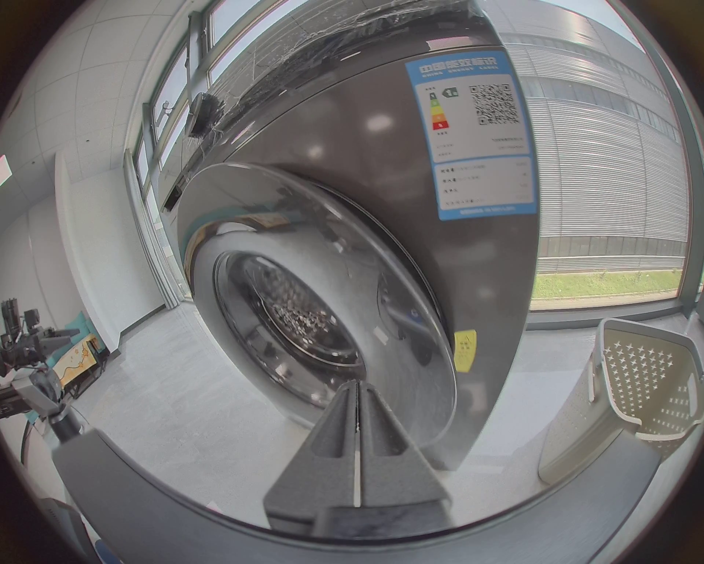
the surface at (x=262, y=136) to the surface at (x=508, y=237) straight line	21.1 centimeters
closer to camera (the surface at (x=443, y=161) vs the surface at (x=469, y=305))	the surface at (x=443, y=161)
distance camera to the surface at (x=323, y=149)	12.4 centimeters
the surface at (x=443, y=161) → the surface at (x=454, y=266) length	7.1 centimeters
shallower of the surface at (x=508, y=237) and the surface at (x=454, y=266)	the surface at (x=508, y=237)
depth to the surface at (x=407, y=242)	13.4 centimeters
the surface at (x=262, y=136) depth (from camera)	13.5 centimeters
